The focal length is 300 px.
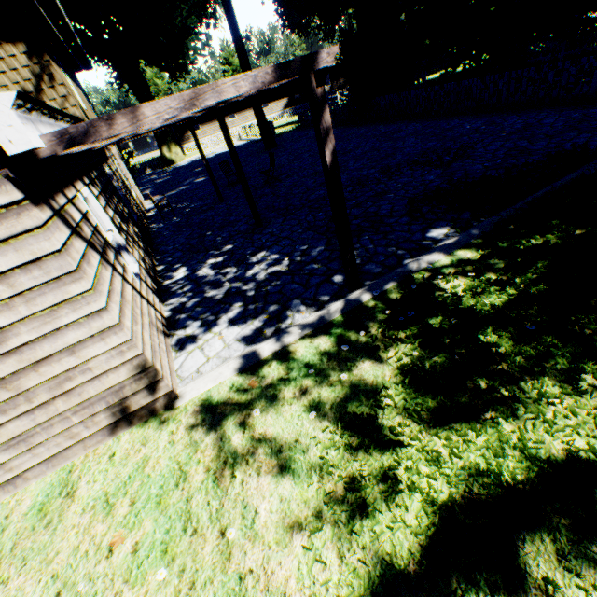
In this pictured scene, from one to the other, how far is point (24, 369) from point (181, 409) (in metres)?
1.70

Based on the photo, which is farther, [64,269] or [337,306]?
[337,306]

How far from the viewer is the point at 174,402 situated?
13.2ft

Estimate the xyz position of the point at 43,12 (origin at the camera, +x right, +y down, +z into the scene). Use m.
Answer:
(-8.03, -8.99, 9.39)

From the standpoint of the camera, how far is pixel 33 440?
11.2 feet

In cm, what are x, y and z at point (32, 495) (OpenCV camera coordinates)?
(-311, 230, 348)

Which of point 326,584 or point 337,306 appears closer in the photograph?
point 326,584

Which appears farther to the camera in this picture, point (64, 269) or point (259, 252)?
point (259, 252)

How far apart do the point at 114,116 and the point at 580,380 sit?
16.6 feet

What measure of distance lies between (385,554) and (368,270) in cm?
405

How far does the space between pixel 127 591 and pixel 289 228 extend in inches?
285

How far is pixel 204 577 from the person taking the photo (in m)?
2.42

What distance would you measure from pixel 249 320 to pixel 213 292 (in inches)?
63.2

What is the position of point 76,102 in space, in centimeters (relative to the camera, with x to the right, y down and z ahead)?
(-731, -645, 981)

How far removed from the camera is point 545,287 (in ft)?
12.8

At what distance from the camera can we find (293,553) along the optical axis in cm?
239

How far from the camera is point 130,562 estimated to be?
2.65 m

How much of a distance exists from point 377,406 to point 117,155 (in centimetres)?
1789

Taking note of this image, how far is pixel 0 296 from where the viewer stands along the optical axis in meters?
2.72

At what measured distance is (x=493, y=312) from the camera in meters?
3.79

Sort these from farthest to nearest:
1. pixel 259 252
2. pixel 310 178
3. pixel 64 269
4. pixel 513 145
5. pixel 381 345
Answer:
pixel 310 178 > pixel 513 145 > pixel 259 252 > pixel 381 345 > pixel 64 269

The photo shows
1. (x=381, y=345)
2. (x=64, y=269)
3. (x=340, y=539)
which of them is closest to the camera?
(x=340, y=539)

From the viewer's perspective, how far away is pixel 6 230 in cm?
255
